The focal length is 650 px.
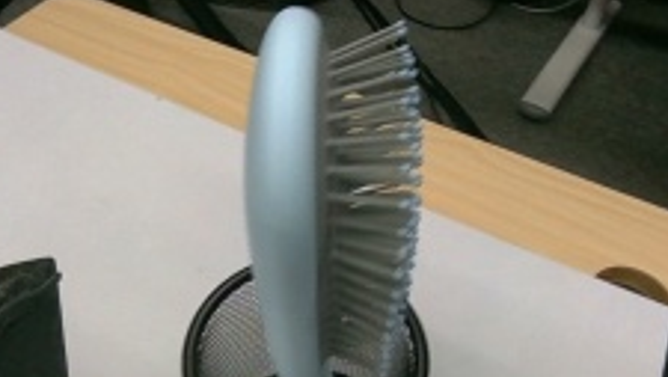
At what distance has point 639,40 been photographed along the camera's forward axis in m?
1.647

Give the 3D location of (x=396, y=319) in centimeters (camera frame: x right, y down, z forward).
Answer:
(1.6, 3.3, 16.2)

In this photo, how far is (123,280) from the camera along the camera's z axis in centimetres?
36.8

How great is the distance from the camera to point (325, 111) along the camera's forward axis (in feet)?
0.479

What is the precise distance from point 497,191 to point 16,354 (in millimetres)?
407

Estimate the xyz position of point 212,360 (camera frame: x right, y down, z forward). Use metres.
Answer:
(-0.049, 0.070, 0.254)

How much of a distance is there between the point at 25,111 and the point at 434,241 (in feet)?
1.011

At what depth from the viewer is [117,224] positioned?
396 mm

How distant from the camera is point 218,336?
25.4 centimetres

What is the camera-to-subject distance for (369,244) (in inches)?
5.84

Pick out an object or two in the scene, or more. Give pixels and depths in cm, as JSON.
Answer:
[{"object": "pale blue hairbrush", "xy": [316, 230], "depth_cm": 14.0}]

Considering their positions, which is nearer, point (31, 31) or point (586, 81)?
point (31, 31)

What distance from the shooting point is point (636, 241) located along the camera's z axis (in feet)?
1.385

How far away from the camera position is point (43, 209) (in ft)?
1.324

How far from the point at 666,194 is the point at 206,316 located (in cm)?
127.9

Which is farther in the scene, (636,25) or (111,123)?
(636,25)

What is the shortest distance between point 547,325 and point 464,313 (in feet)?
0.147

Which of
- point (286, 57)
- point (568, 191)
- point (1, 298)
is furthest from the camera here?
point (568, 191)
